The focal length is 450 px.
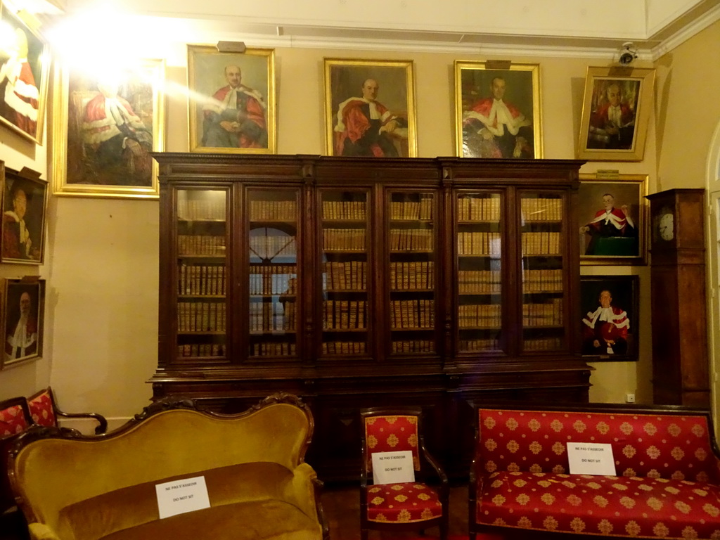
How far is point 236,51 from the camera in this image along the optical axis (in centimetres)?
409

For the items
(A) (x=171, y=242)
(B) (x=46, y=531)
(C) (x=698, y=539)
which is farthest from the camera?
(A) (x=171, y=242)

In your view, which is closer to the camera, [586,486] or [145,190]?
[586,486]

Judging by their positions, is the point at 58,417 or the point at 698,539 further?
the point at 58,417

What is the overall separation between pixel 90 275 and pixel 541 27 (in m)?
4.75

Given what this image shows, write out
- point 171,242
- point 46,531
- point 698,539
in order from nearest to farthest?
point 46,531 < point 698,539 < point 171,242

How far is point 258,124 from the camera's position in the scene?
4133 mm

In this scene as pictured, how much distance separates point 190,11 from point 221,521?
4001 millimetres

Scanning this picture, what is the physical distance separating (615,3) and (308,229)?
3.71m

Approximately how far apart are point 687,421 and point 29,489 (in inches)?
142

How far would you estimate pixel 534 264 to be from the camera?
12.9 feet

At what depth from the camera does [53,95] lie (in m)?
3.91

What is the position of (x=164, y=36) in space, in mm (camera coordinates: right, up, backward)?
(-1793, 2148, -4105)

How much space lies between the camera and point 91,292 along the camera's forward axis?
3971mm

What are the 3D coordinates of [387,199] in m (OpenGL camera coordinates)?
(0.24, 0.60, -3.80)

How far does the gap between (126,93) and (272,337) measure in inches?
101

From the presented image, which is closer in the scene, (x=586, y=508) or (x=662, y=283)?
(x=586, y=508)

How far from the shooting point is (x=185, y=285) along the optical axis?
11.9ft

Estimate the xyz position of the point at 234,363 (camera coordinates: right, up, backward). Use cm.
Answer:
(-100, -75, -357)

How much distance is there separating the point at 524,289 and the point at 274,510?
8.71ft

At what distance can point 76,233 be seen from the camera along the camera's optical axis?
3.96 metres

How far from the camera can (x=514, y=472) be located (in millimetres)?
2820

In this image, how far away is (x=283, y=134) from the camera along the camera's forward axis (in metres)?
4.22
